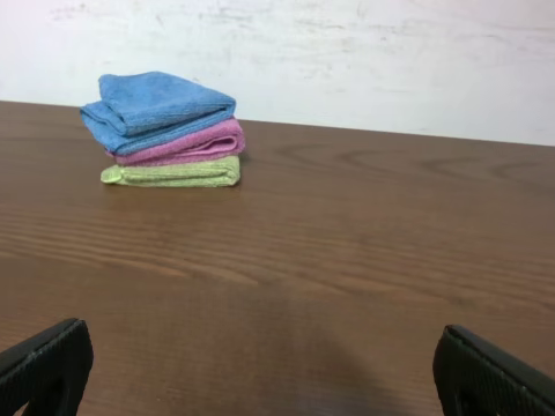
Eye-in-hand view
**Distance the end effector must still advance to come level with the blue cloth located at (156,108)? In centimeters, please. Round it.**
35 centimeters

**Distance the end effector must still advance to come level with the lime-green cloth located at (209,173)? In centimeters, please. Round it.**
33 centimeters

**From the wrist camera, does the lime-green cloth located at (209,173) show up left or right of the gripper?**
left

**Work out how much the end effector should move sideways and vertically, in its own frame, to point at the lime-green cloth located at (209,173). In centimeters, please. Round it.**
left 6 centimeters; down 8 centimeters

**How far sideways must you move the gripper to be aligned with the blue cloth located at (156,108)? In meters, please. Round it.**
left 0.11 meters

